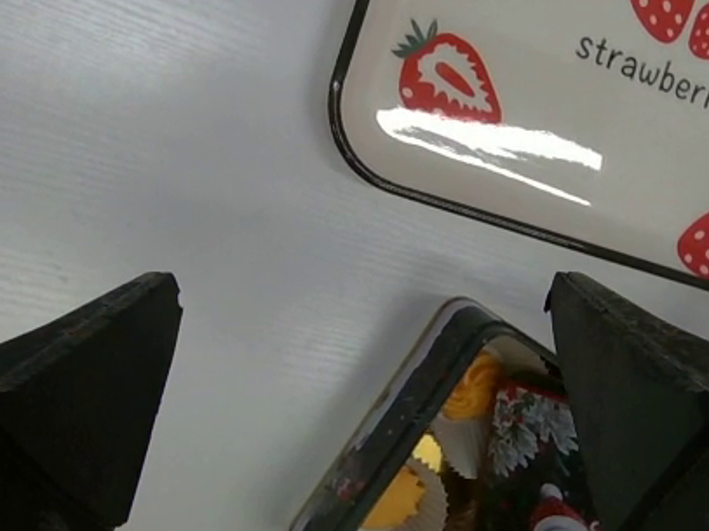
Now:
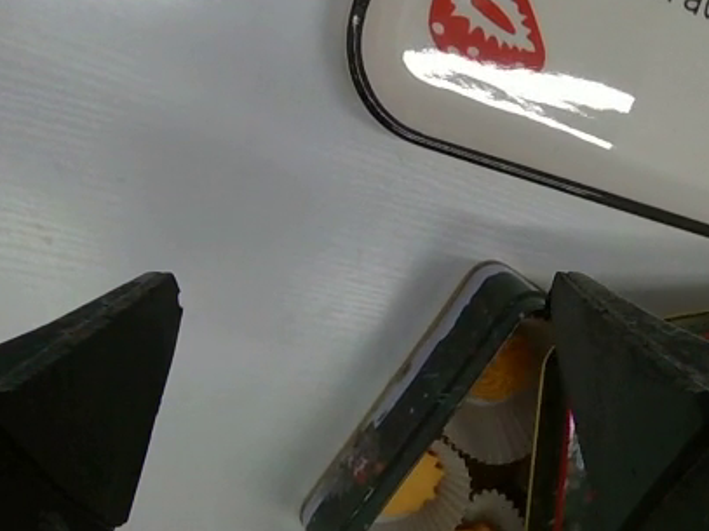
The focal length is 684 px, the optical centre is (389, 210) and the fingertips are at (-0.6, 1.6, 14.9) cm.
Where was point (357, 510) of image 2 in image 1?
[341, 525]
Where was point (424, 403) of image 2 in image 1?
[401, 424]
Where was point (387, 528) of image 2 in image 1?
out of view
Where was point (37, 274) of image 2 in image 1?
[52, 309]
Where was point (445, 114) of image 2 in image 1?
[414, 166]
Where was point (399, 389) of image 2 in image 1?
[379, 414]
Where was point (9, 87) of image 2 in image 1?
[36, 145]
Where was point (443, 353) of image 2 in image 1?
[417, 379]
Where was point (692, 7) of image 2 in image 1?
[628, 73]
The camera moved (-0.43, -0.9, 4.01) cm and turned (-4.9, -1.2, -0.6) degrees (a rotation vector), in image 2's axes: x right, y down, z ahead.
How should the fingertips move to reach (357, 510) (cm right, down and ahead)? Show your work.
Same point in image 1: (341, 525)
Lens distortion: small
Corrected for the turn = (341, 525) rotated by (4.9, 1.2, 0.6) degrees = (354, 456)
Shift in y = 456 − 510 = -54 px
Pixels from centre = 456 − 210 = 246 px
Depth = (focal length × move down − pixels from centre × move ahead) ÷ shift = (684 × (-0.9) − 246 × 4.01) ÷ (-54) = (-615.6 − 986.46) ÷ (-54) = -1602.06 ÷ (-54) = 29.7 cm
Right of the camera = (x − centre x) × depth ÷ focal length = (357 − 389) × 29.7 ÷ 684 = -1.4 cm
Down from the camera = (y − centre y) × depth ÷ focal length = (510 − 210) × 29.7 ÷ 684 = 13.0 cm
From the fingertips = (right, down, depth) − fingertips = (-1.4, 13.0, 29.7) − (-0.6, 1.6, 14.9) = (-0.8, 11.4, 14.8) cm
Would closing now pinch that exact spot? no
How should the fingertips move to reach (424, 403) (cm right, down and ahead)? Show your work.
Same point in image 1: (401, 424)
Lens distortion: small
Corrected for the turn = (401, 424) rotated by (4.9, 1.2, 0.6) degrees = (413, 362)
Shift in y = 362 − 403 = -41 px
Pixels from centre = 362 − 210 = 152 px
Depth = (focal length × move down − pixels from centre × move ahead) ÷ shift = (684 × (-0.9) − 152 × 4.01) ÷ (-41) = (-615.6 − 609.52) ÷ (-41) = -1225.12 ÷ (-41) = 29.9 cm
Right of the camera = (x − centre x) × depth ÷ focal length = (424 − 389) × 29.9 ÷ 684 = 1.5 cm
Down from the camera = (y − centre y) × depth ÷ focal length = (403 − 210) × 29.9 ÷ 684 = 8.4 cm
From the fingertips = (right, down, depth) − fingertips = (1.5, 8.4, 29.9) − (-0.6, 1.6, 14.9) = (2.1, 6.8, 15.0) cm
Would closing now pinch that exact spot? no
